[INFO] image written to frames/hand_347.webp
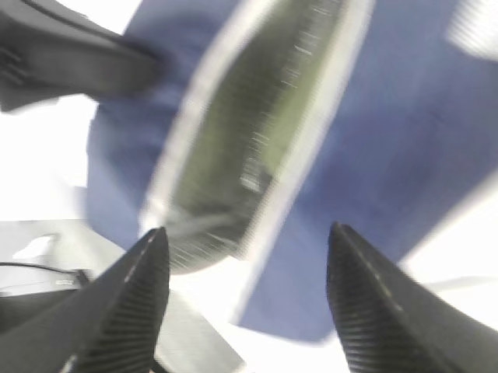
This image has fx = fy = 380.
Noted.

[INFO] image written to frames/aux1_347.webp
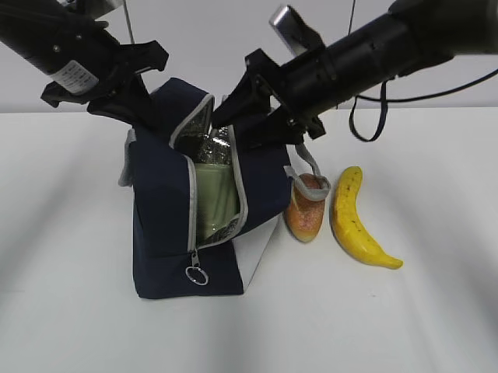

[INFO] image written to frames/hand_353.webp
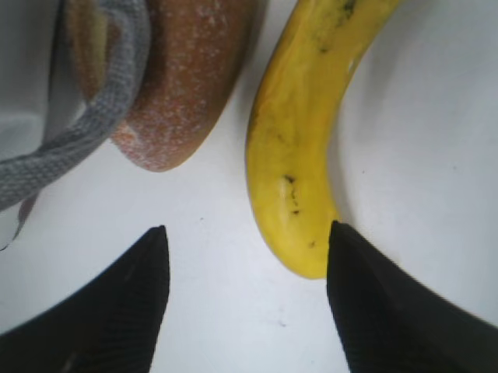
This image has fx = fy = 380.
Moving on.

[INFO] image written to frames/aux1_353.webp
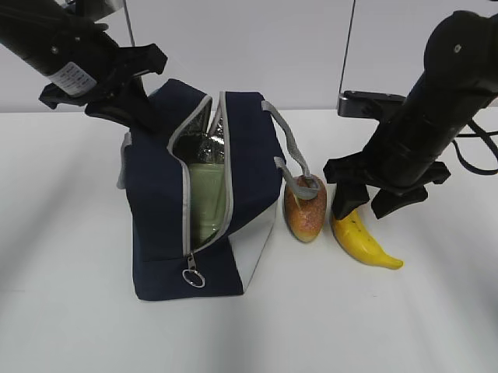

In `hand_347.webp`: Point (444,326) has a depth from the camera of 68 millimeters.
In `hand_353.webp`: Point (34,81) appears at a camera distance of 201 millimeters.
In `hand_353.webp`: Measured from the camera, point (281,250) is 180 millimeters away.
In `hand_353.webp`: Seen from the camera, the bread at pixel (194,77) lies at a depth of 145 millimeters.
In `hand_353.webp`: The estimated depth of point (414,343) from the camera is 64 millimeters.
